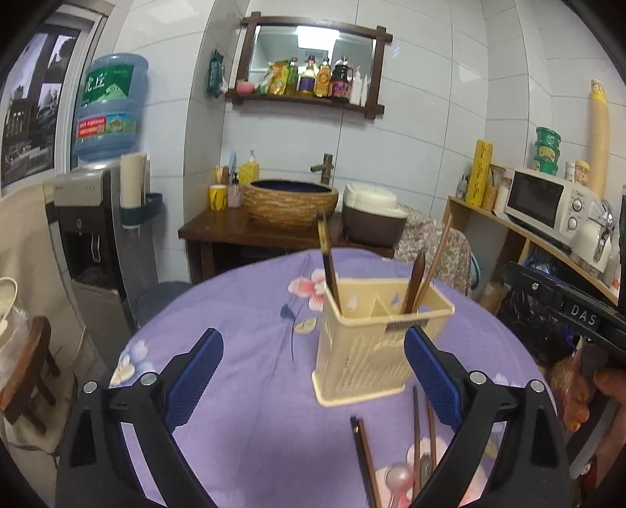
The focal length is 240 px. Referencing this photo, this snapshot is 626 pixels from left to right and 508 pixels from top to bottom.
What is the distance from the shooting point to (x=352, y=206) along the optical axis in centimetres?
78.1

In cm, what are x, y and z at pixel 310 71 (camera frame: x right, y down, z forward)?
(-1.3, -88.6, 85.4)

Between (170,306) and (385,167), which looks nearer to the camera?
(170,306)

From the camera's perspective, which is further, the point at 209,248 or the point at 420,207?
the point at 420,207

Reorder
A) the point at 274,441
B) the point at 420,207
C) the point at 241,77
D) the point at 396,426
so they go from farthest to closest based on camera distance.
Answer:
the point at 420,207 → the point at 241,77 → the point at 396,426 → the point at 274,441

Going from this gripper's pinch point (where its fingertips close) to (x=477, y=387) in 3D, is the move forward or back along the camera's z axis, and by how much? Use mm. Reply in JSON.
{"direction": "back", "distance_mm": 71}

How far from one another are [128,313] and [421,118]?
5.326 ft

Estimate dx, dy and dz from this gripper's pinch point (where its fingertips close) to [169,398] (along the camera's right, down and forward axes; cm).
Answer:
(-4.7, 1.0, -7.1)

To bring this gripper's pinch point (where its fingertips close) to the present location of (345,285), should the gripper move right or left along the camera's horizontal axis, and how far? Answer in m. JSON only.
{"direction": "right", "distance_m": 0.036}

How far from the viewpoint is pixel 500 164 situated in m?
0.946

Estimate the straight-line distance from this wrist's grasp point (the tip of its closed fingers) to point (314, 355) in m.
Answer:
0.246

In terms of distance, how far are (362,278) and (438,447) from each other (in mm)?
426

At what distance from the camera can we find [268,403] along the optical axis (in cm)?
26.5

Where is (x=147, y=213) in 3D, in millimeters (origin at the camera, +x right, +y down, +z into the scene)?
(-541, -161, 634)

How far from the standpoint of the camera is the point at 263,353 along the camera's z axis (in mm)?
342

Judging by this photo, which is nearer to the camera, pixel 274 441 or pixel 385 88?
pixel 274 441

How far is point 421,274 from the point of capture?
0.274 meters

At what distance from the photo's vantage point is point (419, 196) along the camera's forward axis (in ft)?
4.008

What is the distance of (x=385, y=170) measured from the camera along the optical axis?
1157 millimetres

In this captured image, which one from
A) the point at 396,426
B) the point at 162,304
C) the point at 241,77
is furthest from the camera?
the point at 241,77

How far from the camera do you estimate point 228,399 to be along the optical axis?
0.259 meters

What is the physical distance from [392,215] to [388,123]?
640 millimetres

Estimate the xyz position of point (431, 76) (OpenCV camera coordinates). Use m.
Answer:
(0.646, -1.026, 0.900)

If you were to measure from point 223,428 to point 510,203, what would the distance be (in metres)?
1.282

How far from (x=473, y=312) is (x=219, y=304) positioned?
1.911 feet

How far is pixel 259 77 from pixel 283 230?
2.753ft

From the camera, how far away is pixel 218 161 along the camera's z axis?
1.076 metres
